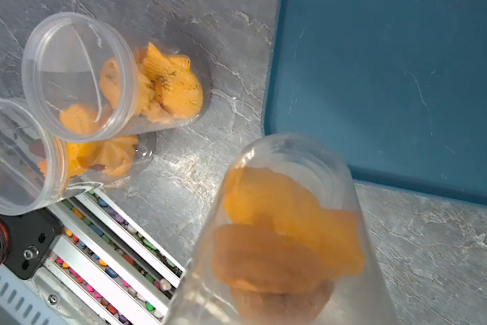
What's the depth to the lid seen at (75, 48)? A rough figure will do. Approx. 19 centimetres
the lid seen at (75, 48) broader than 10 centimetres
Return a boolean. False
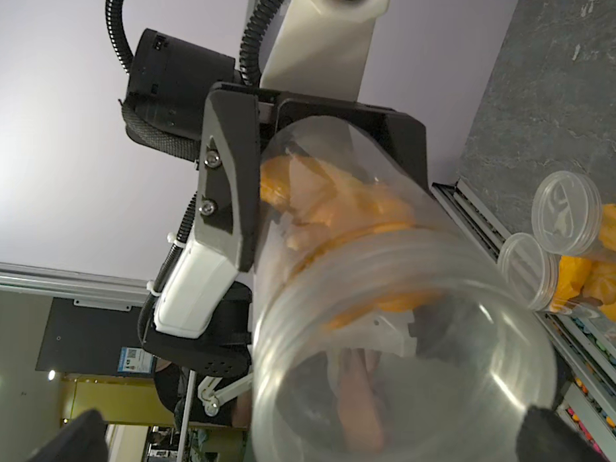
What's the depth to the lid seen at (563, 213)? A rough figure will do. Approx. 36 centimetres
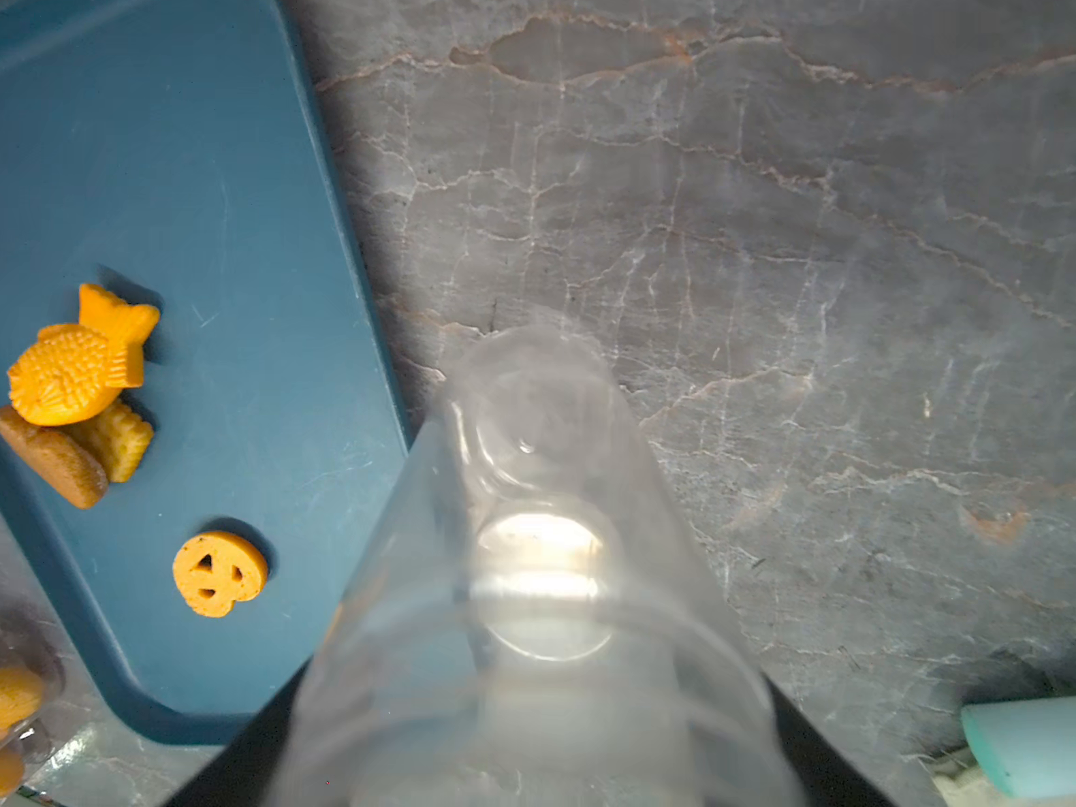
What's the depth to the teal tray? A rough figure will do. Approx. 17 centimetres
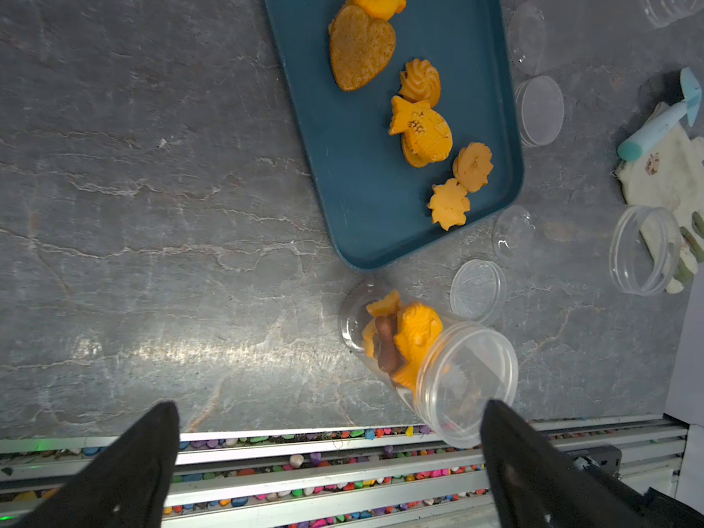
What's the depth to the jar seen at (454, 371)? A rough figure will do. Approx. 17 centimetres
